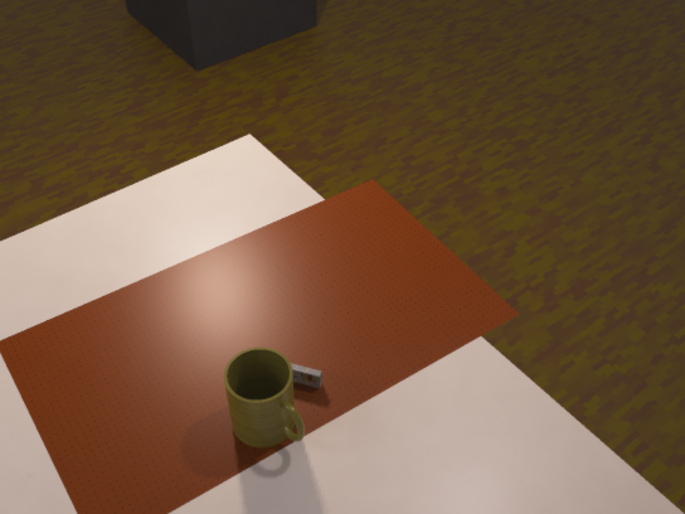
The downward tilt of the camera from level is 45 degrees.
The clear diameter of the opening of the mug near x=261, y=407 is 3.2 inches.
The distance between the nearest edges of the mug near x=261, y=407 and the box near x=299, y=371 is 1.2 inches.
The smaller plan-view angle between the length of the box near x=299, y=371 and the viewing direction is 74 degrees.
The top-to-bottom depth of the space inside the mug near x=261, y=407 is 4.0 inches.
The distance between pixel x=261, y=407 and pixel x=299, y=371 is 5.3 inches.
